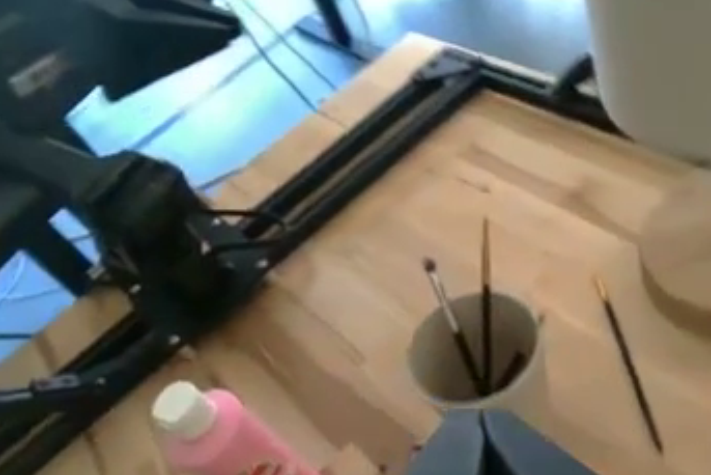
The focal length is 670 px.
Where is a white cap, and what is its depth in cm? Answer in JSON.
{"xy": [185, 409], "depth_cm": 36.4}
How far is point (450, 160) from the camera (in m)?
0.674
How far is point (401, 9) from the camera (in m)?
2.683
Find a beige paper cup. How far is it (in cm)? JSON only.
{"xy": [438, 370], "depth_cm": 42.0}
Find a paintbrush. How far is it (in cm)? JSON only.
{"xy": [627, 357], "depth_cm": 47.6}
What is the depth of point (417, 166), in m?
0.685
